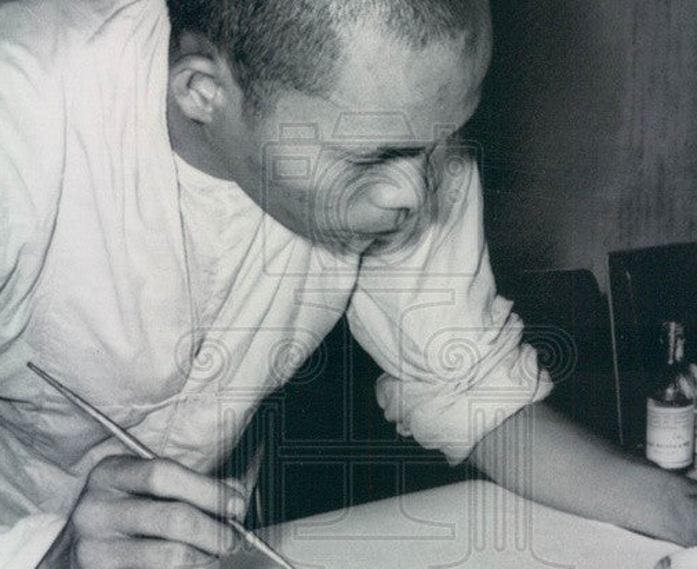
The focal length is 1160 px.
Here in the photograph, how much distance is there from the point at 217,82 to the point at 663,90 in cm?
177

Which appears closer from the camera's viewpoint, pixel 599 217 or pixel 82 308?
pixel 82 308

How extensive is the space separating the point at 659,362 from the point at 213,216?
0.77 m

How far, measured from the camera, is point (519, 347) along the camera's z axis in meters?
1.51

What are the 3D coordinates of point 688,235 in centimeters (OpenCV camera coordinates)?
(82, -12, 281)

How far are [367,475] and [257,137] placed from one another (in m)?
1.35

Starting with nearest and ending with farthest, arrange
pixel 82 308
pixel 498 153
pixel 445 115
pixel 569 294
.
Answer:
pixel 445 115 → pixel 82 308 → pixel 569 294 → pixel 498 153

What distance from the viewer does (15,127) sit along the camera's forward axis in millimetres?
1237

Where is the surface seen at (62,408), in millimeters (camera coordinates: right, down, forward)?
(-344, 149, 1394)

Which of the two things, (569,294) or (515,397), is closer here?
(515,397)

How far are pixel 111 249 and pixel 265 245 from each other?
19 cm

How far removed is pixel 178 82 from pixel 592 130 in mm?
1620

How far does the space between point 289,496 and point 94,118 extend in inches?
42.9

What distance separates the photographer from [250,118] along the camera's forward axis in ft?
3.85

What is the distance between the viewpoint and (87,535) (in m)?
0.97

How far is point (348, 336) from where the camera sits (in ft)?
7.47

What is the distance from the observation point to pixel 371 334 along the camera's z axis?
156 centimetres

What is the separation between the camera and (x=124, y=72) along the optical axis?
1.30 metres

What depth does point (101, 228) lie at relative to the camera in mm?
1308

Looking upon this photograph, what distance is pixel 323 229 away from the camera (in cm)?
128

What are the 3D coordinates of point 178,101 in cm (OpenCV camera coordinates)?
(-18, -19, 123)

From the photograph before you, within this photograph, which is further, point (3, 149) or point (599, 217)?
point (599, 217)

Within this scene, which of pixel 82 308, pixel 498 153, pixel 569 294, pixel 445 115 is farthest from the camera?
pixel 498 153
